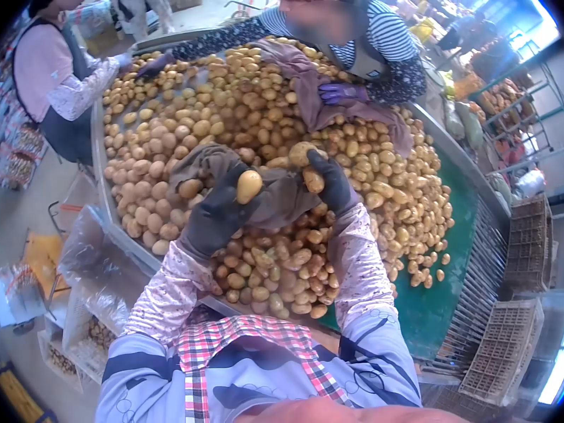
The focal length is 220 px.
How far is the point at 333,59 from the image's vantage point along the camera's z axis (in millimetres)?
561

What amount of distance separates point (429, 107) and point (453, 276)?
2193 millimetres

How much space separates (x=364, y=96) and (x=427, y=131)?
37.9 cm

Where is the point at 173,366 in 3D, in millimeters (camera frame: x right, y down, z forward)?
(-133, 189, 189)

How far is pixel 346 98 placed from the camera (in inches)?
23.76

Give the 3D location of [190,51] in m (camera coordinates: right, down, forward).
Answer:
(-0.306, -0.532, 0.524)

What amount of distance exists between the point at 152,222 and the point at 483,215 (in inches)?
54.34

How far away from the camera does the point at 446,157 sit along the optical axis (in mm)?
732

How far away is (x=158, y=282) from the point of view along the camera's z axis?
28.5 centimetres

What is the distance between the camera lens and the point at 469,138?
1.63 meters

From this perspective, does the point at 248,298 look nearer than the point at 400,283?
Yes

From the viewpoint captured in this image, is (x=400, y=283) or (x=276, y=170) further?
(x=400, y=283)

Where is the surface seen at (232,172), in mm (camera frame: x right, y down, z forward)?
(-81, -65, 349)

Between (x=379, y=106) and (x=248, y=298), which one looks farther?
(x=379, y=106)

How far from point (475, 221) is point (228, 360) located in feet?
3.72

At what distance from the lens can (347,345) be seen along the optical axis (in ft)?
0.89

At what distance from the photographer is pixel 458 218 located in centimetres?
72.8

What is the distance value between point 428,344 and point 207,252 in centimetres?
86.8

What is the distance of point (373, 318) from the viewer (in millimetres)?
290

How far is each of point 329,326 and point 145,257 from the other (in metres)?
0.54

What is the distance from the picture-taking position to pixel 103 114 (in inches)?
21.44
